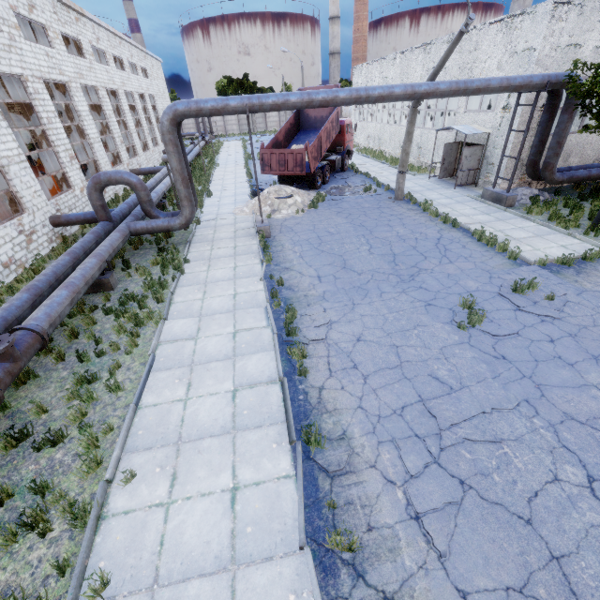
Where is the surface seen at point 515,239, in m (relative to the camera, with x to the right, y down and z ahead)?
(8.48, -2.38, 11.82)

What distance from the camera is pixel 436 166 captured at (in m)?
22.1

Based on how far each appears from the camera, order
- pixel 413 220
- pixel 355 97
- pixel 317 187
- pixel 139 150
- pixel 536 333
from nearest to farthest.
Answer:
pixel 536 333, pixel 355 97, pixel 413 220, pixel 317 187, pixel 139 150

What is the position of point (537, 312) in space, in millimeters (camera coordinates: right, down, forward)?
(6248, 333, 7887)

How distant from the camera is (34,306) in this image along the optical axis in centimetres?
805

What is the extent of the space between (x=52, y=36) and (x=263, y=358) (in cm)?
2305

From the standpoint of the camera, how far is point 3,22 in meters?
13.3

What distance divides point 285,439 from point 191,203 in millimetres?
10478

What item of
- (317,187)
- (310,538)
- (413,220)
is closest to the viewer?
(310,538)

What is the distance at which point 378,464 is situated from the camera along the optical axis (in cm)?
495

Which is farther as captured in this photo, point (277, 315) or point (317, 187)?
point (317, 187)

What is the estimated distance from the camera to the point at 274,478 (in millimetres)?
4871

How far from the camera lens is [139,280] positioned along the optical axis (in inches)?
431

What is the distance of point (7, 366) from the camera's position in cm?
585

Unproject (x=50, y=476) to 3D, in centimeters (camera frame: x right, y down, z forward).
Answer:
(-427, 302, 513)

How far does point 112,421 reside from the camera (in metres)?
5.98

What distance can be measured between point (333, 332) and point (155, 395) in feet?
14.4

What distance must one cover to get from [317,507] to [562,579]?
10.1 ft

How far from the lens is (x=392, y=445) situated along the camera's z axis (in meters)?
5.20

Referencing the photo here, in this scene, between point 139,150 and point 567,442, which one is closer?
point 567,442

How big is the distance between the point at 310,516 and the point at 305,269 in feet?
25.4

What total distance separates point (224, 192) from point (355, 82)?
24.4 metres
